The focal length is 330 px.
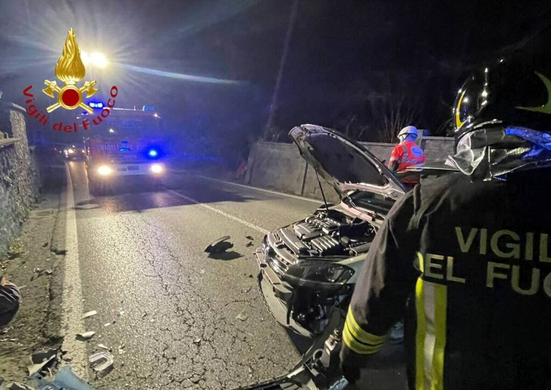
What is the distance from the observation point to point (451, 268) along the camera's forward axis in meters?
1.12

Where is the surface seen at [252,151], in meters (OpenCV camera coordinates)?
(-0.96, -1.81, 13.95)

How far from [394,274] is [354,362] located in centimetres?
49

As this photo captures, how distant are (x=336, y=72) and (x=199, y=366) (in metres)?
17.4

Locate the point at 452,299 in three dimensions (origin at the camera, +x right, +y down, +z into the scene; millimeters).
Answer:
(595, 353, 1119)

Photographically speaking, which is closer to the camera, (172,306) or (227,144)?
(172,306)

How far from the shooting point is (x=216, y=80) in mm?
22922

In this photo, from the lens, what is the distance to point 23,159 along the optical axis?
932 cm

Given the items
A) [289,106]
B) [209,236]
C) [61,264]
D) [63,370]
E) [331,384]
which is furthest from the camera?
[289,106]

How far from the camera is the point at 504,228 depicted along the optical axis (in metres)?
1.04

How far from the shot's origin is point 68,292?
12.7 feet

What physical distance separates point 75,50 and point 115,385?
30.8ft

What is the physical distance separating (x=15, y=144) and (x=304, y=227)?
8679mm

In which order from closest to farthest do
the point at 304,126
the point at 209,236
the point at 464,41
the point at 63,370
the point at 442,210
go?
the point at 442,210
the point at 63,370
the point at 304,126
the point at 209,236
the point at 464,41

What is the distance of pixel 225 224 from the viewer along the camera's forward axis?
6797 millimetres

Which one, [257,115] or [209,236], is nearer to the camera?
[209,236]

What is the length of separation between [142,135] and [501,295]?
11418 mm

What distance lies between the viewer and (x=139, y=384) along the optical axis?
2.42m

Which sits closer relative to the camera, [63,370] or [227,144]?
[63,370]

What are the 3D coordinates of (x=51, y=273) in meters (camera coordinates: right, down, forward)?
(-3.01, 1.06, 4.47)

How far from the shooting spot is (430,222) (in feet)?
3.80

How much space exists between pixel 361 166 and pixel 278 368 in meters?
2.09

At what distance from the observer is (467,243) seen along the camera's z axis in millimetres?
1096
